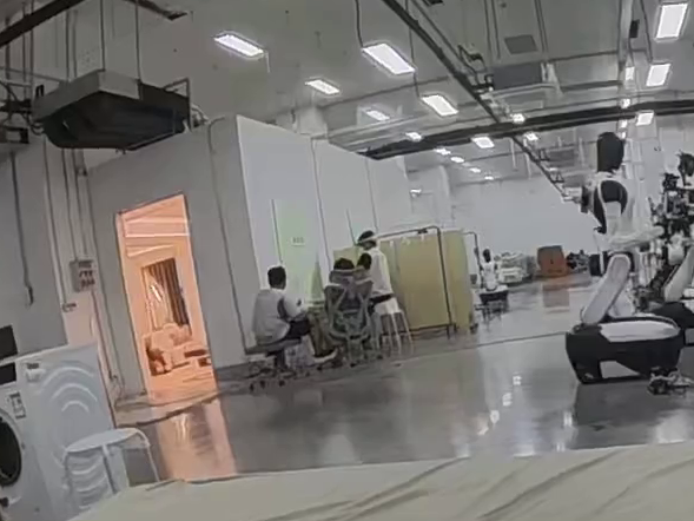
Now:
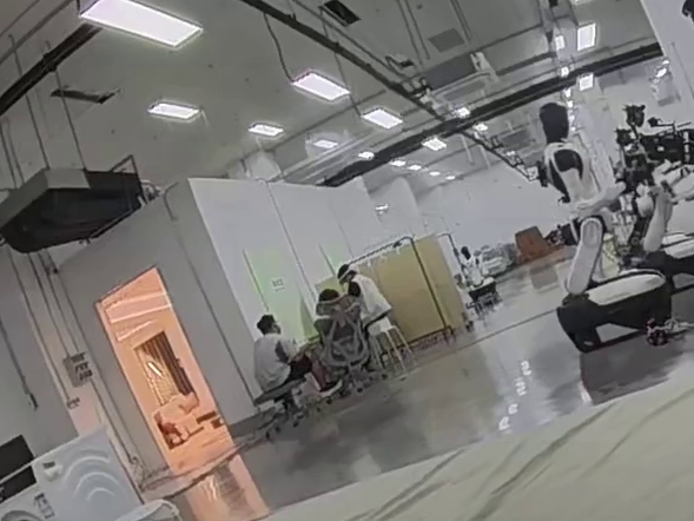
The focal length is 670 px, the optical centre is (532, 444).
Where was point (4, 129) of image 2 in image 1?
[71, 20]
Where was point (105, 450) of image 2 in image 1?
[90, 364]
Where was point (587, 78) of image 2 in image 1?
[647, 115]
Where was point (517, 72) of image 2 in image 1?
[581, 92]
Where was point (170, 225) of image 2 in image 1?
[207, 156]
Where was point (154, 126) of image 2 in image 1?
[217, 56]
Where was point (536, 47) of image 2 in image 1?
[606, 73]
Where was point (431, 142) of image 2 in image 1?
[481, 139]
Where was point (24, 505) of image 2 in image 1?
out of view
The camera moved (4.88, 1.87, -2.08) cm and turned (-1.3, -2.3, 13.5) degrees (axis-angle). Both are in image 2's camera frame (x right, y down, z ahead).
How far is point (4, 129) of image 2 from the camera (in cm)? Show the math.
Same point in image 1: (71, 20)
Lens distortion: too large to triangulate
Depth ≈ 606.5 cm
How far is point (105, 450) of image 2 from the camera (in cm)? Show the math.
Same point in image 1: (90, 364)
Lens distortion: too large to triangulate
Depth ≈ 289.0 cm
